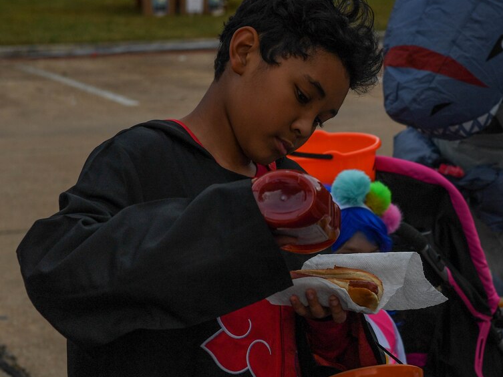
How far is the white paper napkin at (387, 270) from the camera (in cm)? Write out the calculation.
Opposite edges: (266, 299), (442, 293)
Actual size ≈ 29.2 cm
Apparent size = √((442 - 266)² + (299 - 293)²) = 176 px
Focal length ≈ 1000 px
Depth = focal length · actual size / apparent size = 1000 · 29.2 / 176 = 165.9 cm
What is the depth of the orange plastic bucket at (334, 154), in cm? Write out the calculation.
Opposite edges: (288, 155), (375, 161)
Actual size ≈ 23.4 cm
Apparent size = √((375 - 288)² + (161 - 155)²) = 87 px
Depth = focal length · actual size / apparent size = 1000 · 23.4 / 87 = 269.0 cm
